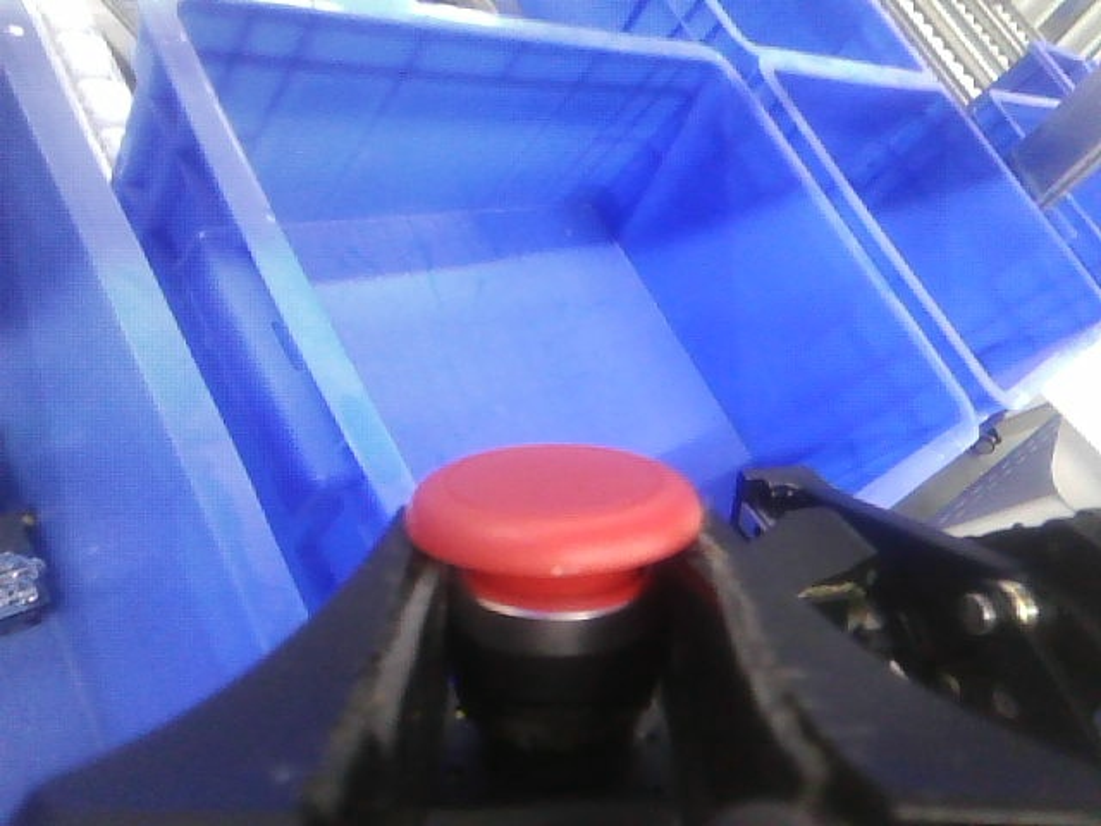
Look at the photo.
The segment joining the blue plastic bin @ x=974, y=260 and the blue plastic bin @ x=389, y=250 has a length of 739 millimetres.
